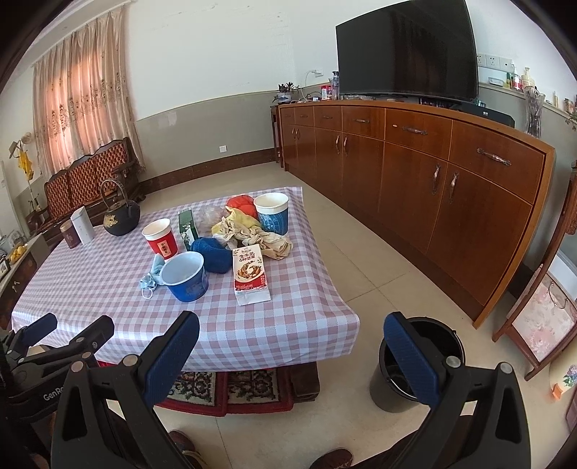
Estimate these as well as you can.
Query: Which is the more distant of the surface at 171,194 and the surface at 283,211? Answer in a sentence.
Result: The surface at 171,194 is further.
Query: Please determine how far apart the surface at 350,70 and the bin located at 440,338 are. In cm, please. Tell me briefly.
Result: roughly 177.0 cm
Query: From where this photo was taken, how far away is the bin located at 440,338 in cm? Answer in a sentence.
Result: It's 47.6 cm away.
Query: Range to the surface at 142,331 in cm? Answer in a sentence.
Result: It's roughly 29.0 cm from the lens.
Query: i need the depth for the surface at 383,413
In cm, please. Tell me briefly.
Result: Looks like 49.2 cm.
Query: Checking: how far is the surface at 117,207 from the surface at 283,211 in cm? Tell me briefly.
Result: Best guess: 55.6 cm.
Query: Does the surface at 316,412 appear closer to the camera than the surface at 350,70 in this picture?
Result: Yes.
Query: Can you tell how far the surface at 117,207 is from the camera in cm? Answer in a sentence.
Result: That's 54.2 cm.
